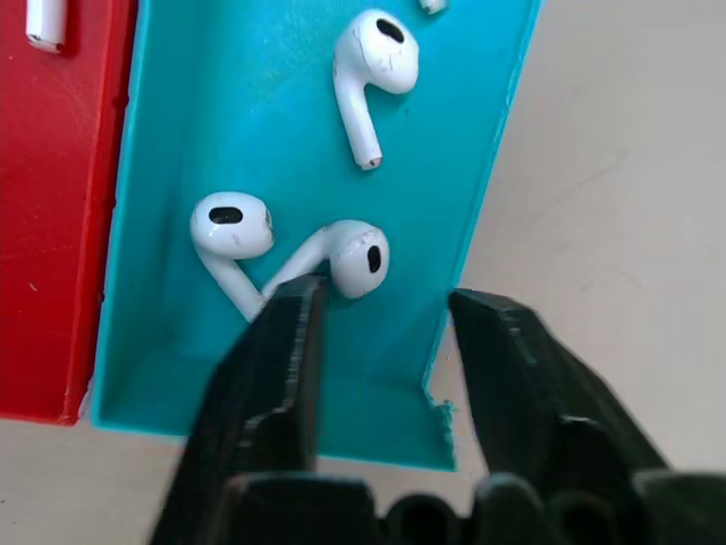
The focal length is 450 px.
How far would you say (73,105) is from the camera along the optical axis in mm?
94

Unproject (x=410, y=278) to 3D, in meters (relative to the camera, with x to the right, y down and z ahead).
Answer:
(0.012, 0.001, 0.114)

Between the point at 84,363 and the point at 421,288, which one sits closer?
the point at 84,363

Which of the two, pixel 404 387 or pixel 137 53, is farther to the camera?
pixel 404 387

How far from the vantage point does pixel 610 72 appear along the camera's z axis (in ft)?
0.377

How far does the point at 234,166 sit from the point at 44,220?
1.70 inches

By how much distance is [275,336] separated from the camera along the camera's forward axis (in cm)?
7.7

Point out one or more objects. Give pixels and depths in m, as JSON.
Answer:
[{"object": "earbud", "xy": [353, 256], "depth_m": 0.102}]

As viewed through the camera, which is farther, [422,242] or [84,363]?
[422,242]

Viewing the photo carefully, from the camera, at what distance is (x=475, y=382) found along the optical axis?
0.298 ft

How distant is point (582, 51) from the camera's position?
4.42 inches

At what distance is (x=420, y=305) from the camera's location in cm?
11.6

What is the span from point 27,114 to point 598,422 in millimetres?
122

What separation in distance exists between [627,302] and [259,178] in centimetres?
11.2

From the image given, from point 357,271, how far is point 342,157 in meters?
0.028

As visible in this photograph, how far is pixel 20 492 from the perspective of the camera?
0.354 feet

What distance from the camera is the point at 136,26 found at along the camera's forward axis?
7.8cm

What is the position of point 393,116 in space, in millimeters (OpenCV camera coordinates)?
(8, -39, 108)
